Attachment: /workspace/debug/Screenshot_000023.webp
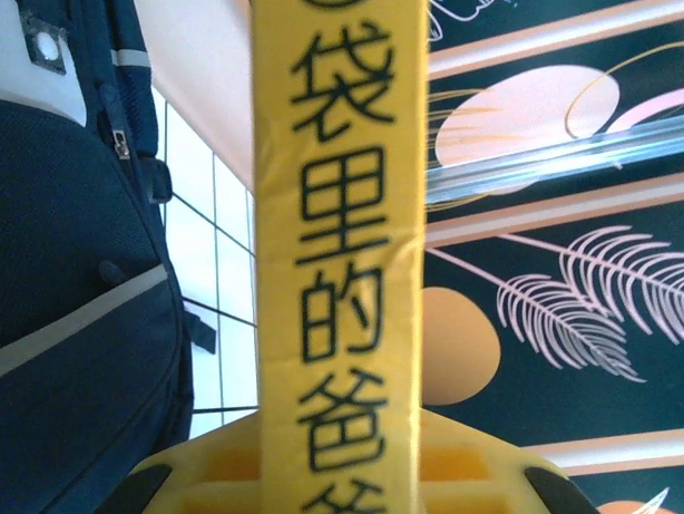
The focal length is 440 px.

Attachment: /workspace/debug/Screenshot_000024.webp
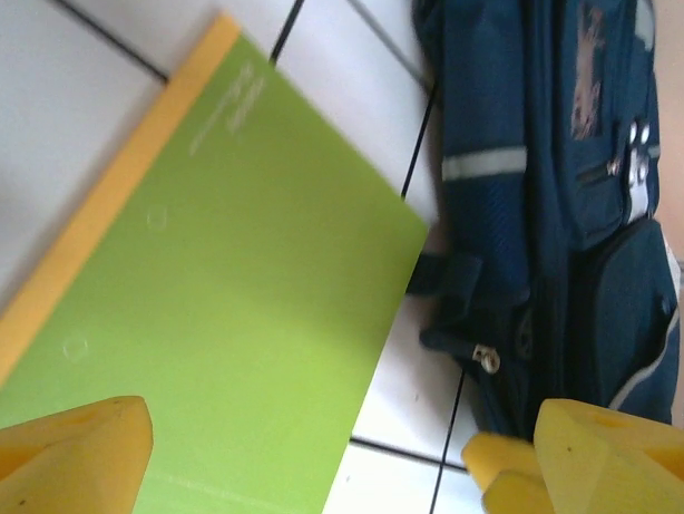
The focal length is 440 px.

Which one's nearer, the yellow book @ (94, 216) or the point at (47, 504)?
the point at (47, 504)
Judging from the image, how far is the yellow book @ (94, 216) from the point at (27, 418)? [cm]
6.2 cm
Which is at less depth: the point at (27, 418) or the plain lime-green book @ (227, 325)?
the point at (27, 418)
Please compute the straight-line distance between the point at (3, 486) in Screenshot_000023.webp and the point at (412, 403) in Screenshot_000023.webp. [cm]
16.6 cm
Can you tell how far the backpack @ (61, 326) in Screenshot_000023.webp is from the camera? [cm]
18.2 cm
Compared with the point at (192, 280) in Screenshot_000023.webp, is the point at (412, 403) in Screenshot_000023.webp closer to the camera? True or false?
true
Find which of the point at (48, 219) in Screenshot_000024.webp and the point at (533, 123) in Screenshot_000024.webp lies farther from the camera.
the point at (533, 123) in Screenshot_000024.webp
